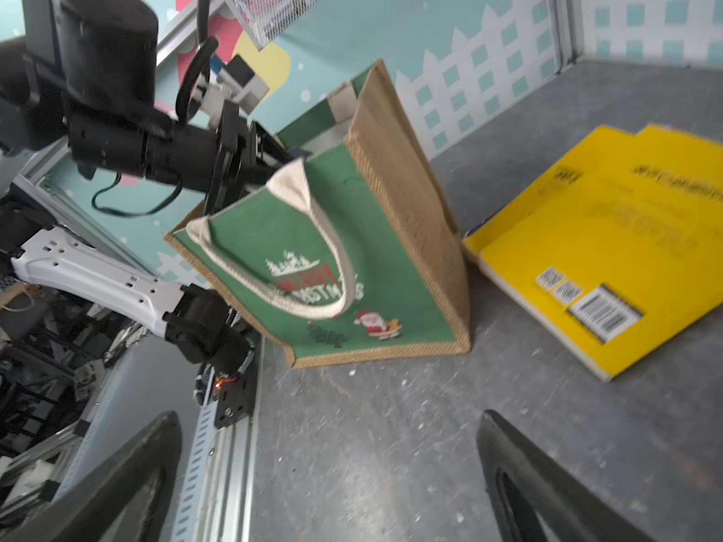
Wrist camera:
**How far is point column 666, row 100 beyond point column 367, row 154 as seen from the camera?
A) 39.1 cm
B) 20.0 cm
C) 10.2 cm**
B) 20.0 cm

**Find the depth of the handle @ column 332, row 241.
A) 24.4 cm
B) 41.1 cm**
A) 24.4 cm

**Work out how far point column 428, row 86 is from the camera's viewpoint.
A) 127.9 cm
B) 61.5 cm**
B) 61.5 cm

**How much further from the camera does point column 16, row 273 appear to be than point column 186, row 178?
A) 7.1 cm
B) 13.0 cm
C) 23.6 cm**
A) 7.1 cm

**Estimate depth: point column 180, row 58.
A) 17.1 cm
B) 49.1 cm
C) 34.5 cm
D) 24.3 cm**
B) 49.1 cm

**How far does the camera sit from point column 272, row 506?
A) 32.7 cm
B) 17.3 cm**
A) 32.7 cm

